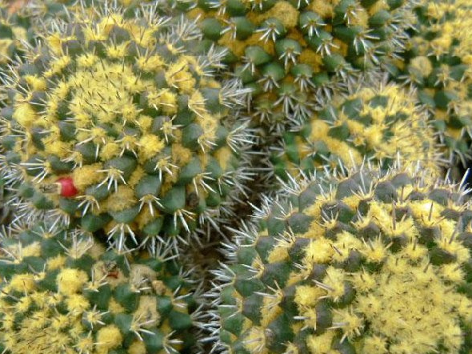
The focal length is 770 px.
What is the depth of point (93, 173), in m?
0.236
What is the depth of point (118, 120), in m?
0.239
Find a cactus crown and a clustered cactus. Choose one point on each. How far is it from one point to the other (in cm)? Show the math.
Cactus crown: at (125, 128), depth ≈ 23.7 cm
Clustered cactus: at (371, 307), depth ≈ 20.3 cm
Gap across the image ≈ 8.7 cm
Depth gap = 23.7 - 20.3 = 3.4 cm
Straight-line distance = sqrt(gap across the image^2 + depth gap^2) = sqrt(8.7^2 + 3.4^2) = 9.3 cm
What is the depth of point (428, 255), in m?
0.210
